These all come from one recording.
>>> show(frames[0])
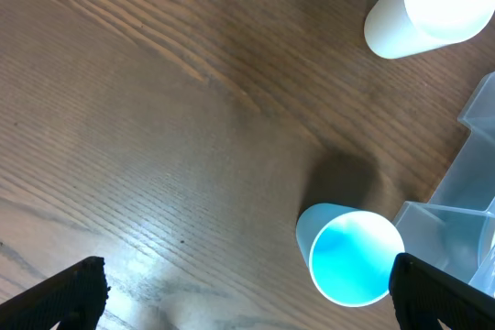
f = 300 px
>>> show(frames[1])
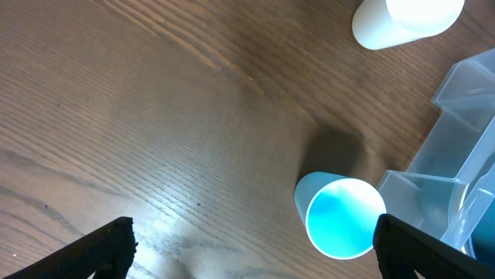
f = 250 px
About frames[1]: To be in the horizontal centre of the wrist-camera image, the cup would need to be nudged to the left.
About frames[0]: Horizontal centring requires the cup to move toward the left.
